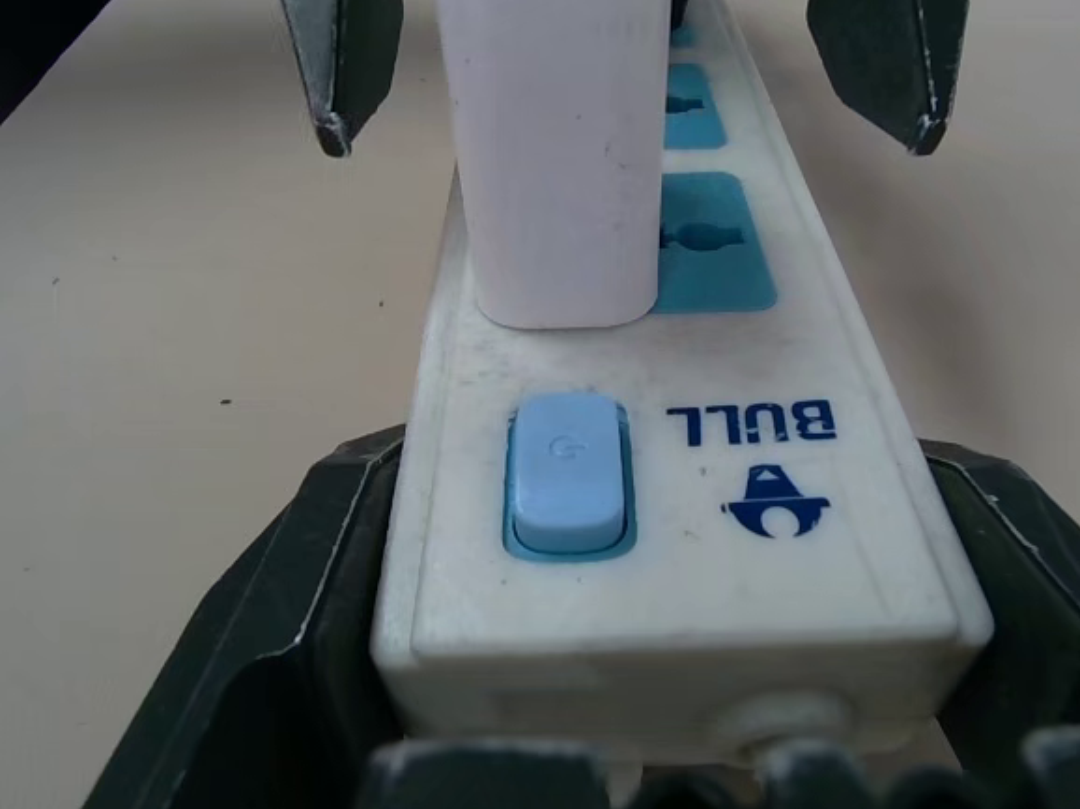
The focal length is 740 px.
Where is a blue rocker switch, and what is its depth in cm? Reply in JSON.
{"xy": [565, 475], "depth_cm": 7.1}
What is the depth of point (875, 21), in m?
0.098
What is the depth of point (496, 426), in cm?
7.9
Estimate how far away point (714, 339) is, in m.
0.087
